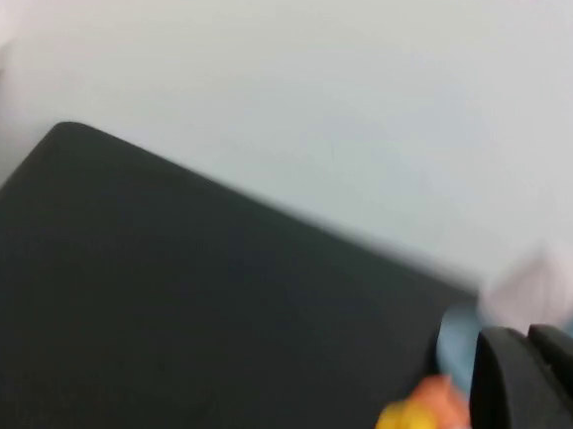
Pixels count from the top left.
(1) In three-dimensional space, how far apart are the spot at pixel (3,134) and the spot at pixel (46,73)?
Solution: 3.5 inches
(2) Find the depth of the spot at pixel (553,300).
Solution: 22.2 inches
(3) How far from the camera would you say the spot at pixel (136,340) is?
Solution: 17.7 inches
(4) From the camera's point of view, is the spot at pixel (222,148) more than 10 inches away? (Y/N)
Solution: Y
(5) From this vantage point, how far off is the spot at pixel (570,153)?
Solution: 27.6 inches
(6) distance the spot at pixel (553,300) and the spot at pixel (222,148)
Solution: 14.9 inches
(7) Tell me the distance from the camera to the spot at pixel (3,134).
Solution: 26.3 inches
